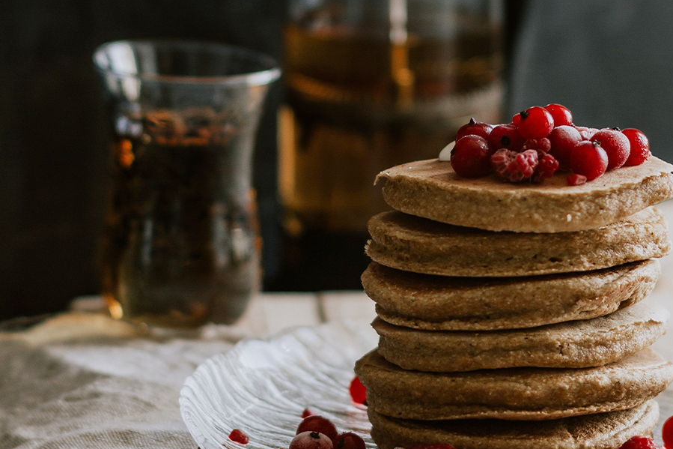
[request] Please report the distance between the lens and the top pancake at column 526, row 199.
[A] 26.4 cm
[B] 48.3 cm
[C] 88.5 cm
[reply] B
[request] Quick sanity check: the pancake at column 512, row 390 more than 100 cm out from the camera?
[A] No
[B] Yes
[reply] A
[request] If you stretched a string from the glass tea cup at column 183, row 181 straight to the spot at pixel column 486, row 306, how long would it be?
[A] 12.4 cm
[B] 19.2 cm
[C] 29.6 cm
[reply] B
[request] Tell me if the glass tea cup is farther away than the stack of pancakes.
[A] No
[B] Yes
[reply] B
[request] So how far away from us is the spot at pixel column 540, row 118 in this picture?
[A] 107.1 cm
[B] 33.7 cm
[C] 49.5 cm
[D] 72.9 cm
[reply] C
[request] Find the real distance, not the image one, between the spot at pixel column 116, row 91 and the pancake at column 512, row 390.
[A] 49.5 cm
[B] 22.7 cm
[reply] B
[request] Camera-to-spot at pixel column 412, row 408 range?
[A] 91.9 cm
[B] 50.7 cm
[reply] B
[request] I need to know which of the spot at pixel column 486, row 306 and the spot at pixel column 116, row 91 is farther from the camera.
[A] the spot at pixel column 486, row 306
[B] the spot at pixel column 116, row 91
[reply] B
